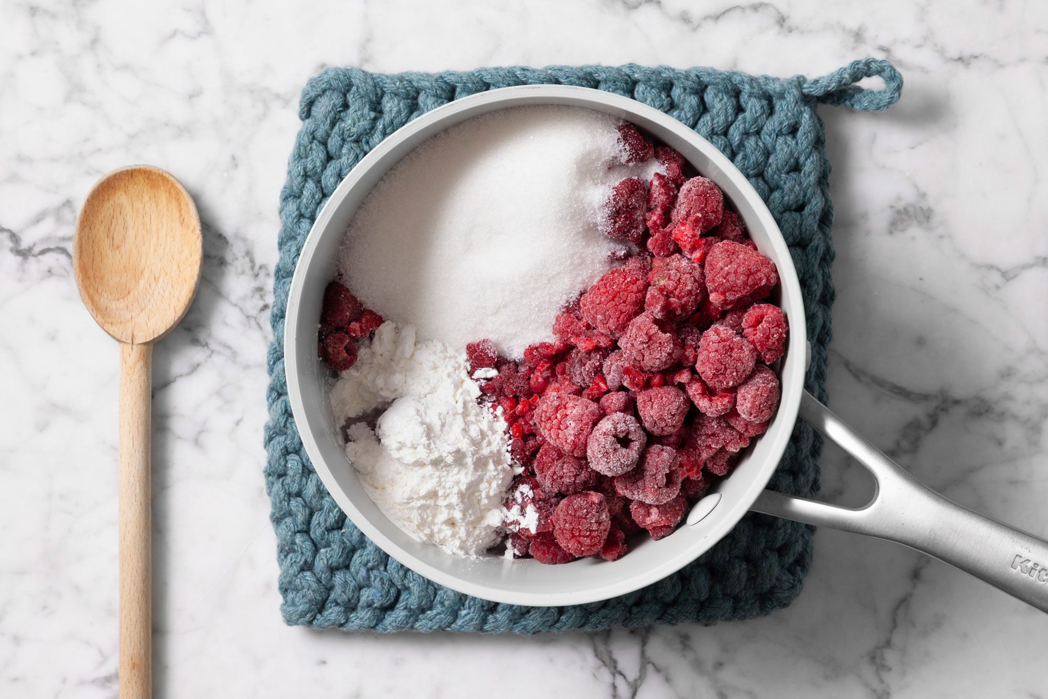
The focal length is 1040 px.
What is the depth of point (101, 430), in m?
0.434
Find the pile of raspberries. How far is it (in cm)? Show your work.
Position in the image: (639, 373)
Edges: (554, 561), (721, 193)
Size in the image = √((721 − 554)² + (561 − 193)²) = 404 px
Real size ≈ 13.4 cm
Depth = focal length × real size ÷ size in the image = 1040 × 13.4 ÷ 404 = 34.5 cm
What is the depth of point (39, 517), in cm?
43.5
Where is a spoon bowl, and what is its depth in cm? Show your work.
Position in the image: (138, 253)
Edges: (136, 343), (140, 165)
Size in the image = √((140 − 136)² + (343 − 165)²) = 178 px
Real size ≈ 7.1 cm
Depth = focal length × real size ÷ size in the image = 1040 × 7.1 ÷ 178 = 41.5 cm
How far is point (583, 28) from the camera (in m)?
0.425
